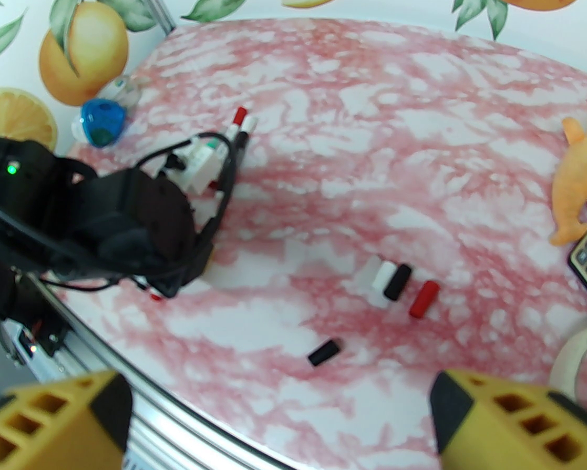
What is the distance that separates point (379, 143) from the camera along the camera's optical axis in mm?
432

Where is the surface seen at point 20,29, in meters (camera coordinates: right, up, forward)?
(-0.595, 0.449, 0.463)

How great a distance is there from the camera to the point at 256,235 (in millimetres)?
416

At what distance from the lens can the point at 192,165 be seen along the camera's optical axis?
32.9cm

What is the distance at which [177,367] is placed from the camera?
1.187 feet

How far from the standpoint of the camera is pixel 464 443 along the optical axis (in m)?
0.070

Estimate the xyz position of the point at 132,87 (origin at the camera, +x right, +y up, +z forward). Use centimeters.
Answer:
(-33.5, 30.8, 62.6)

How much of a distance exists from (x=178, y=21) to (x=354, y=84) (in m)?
0.640

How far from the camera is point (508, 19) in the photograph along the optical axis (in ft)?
1.427

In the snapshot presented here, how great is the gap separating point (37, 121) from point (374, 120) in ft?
2.386

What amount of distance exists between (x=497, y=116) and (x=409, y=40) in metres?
0.227

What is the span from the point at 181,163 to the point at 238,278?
0.144 m

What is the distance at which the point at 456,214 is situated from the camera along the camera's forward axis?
362 mm

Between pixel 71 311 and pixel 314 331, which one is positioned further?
pixel 71 311

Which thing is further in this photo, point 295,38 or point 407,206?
point 295,38

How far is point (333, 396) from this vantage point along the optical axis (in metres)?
0.311

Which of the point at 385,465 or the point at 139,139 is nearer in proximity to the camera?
the point at 385,465
